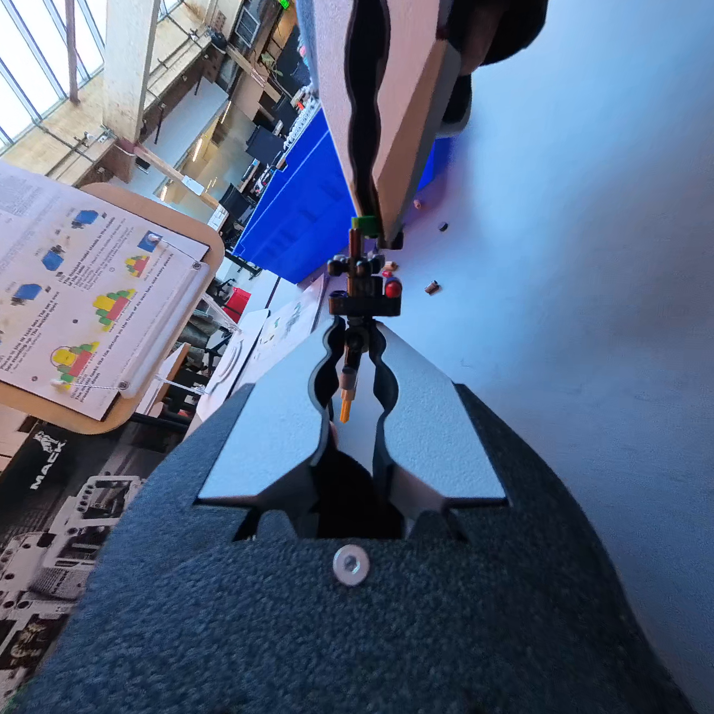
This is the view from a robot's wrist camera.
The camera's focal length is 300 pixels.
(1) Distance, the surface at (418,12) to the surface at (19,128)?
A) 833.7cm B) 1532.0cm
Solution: A)
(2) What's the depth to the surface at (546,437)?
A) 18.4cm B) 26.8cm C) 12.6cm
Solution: C)
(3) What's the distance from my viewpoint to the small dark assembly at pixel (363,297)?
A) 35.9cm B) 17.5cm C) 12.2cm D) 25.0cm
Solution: C)
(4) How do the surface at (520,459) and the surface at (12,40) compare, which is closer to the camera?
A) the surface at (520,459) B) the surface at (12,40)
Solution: A)
